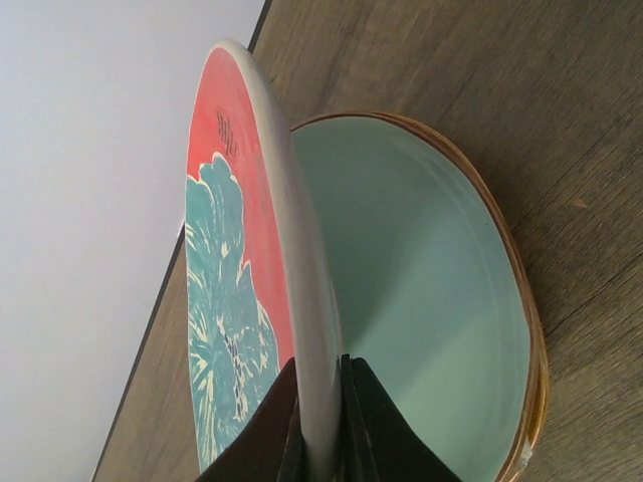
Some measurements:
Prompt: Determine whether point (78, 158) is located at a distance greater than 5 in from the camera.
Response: Yes.

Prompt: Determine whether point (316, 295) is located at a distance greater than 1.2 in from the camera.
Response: Yes.

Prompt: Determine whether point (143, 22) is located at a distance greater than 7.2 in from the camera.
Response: Yes.

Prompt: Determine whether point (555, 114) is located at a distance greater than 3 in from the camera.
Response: Yes.

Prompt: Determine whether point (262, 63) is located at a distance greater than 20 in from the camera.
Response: No.

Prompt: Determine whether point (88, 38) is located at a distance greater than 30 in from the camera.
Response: No.

